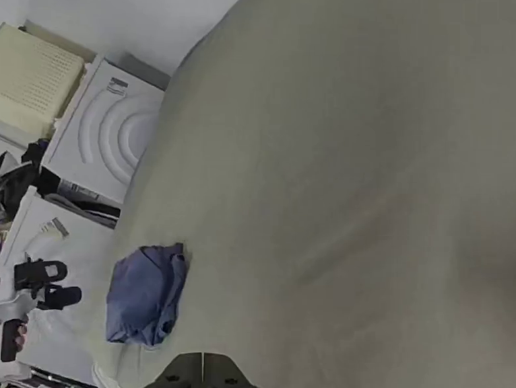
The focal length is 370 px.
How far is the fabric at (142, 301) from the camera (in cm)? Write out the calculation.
Physical span ≈ 15.4 cm
Opposite edges: (133, 343), (155, 246)
Apparent span = √((155 − 133)² + (343 − 246)²) = 99 px
Depth = focal length × physical span / apparent span = 370 × 15.4 / 99 = 57.6 cm
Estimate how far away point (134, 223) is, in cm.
96.7
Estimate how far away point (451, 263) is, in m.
0.185
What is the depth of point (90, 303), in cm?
117.6
